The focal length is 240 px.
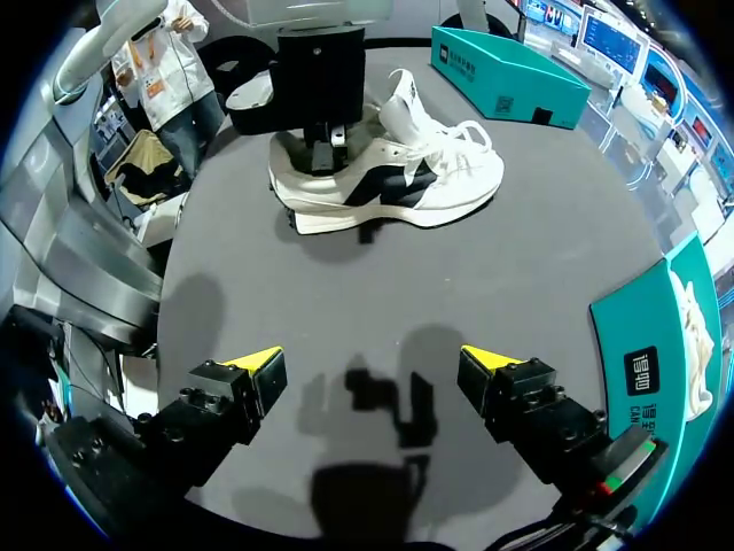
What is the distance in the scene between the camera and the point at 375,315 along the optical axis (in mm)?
249

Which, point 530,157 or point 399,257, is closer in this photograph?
point 399,257

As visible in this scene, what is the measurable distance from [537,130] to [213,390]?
24.68 inches

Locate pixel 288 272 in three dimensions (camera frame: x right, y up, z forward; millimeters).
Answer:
(-100, -10, 278)

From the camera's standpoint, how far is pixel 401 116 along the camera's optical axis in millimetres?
189

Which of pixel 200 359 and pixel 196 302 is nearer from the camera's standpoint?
pixel 200 359

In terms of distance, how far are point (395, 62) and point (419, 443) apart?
90.0 centimetres

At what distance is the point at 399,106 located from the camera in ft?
0.585

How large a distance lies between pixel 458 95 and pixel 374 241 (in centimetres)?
44.9

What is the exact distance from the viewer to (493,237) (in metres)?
0.278

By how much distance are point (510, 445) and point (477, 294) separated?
0.179 metres

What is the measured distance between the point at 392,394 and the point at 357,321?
3.28 inches

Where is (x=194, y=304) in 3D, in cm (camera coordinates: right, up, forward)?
(-24.5, -5.6, 26.7)

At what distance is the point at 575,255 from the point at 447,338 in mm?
230

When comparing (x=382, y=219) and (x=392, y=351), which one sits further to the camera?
(x=382, y=219)

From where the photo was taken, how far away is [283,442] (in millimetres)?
192

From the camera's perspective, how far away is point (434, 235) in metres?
0.285

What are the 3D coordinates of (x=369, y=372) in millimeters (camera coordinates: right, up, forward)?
(-2, -107, 224)

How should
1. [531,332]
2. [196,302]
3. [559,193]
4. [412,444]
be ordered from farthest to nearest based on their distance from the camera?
[559,193], [196,302], [531,332], [412,444]

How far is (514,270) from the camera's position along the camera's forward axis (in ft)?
0.844

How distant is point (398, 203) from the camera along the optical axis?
27.2cm

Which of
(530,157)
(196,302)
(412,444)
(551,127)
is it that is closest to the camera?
(412,444)

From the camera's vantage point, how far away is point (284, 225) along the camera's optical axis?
30.9 centimetres
